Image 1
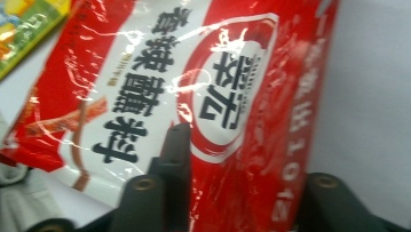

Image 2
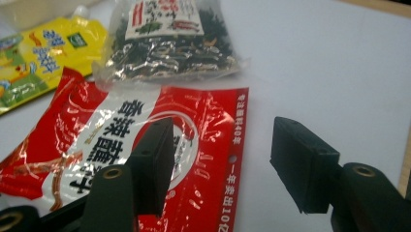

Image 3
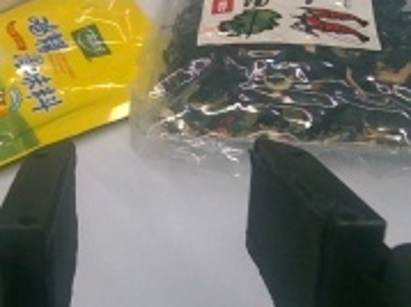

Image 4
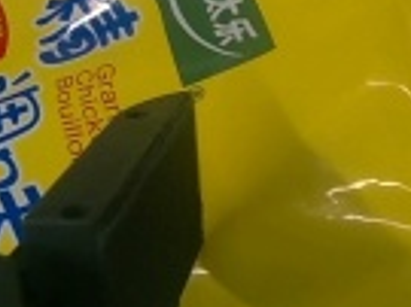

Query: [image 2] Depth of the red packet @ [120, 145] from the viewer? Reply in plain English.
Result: About 20.9 cm.
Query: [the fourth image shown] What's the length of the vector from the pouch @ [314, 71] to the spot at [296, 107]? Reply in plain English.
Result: approx 0.8 cm
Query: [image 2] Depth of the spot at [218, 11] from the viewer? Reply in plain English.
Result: About 32.2 cm.
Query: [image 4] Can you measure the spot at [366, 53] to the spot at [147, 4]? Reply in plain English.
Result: 4.9 cm
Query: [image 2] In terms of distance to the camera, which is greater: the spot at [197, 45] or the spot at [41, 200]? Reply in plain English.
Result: The spot at [197, 45] is the more distant one.
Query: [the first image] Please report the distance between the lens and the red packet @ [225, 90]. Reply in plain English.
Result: Estimated at 12.8 cm.
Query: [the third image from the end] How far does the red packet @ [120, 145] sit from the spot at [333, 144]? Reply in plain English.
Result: Best guess: 21.1 cm.
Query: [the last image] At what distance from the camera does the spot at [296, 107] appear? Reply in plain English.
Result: Close to 11.9 cm.
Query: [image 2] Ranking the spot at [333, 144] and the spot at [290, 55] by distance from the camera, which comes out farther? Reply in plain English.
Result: That would be the spot at [290, 55].
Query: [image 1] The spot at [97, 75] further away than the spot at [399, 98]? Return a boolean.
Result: True
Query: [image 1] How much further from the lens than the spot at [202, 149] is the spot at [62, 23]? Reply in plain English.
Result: 10.1 cm more distance.
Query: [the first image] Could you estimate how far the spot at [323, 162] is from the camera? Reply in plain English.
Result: The spot at [323, 162] sits about 10.8 cm away.
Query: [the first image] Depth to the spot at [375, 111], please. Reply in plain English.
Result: About 11.0 cm from the camera.
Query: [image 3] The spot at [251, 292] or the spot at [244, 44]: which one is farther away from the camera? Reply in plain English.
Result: The spot at [244, 44] is the farther one.
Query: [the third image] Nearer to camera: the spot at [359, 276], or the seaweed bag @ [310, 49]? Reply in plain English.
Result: The nearer one is the spot at [359, 276].
